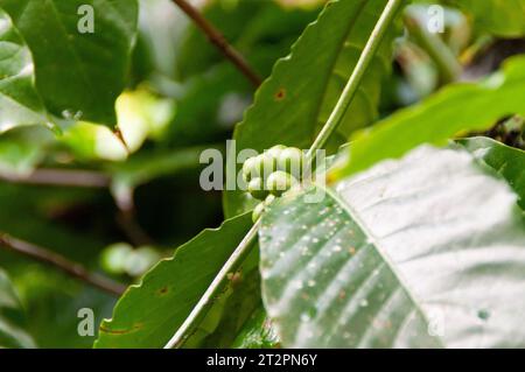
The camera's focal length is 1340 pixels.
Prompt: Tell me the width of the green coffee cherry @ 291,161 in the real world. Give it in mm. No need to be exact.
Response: 9

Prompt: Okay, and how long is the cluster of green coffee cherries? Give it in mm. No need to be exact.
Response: 29

